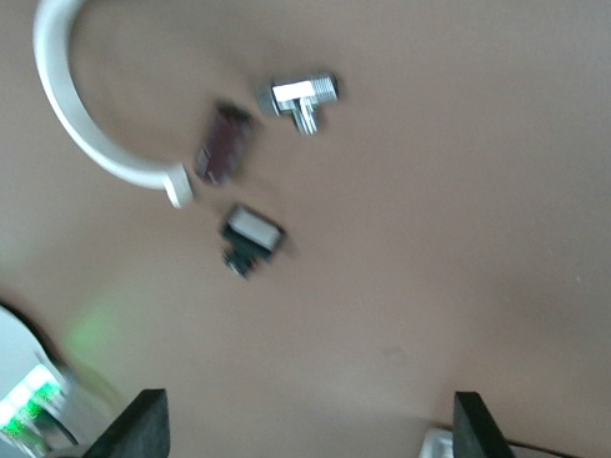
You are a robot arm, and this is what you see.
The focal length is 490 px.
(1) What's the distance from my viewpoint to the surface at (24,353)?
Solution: In this image, the depth of the surface at (24,353) is roughly 0.591 m.
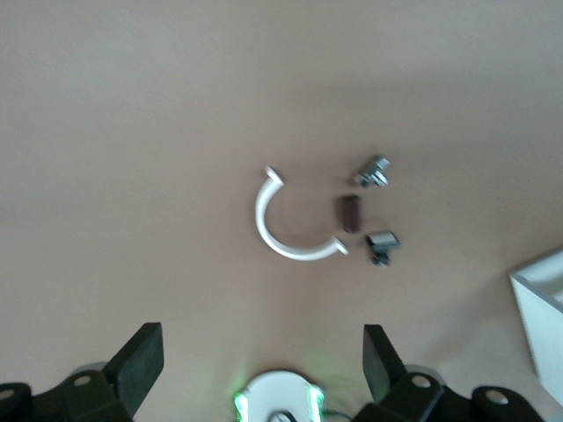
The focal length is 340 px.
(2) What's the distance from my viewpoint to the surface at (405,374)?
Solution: In this image, the depth of the surface at (405,374) is roughly 0.114 m.
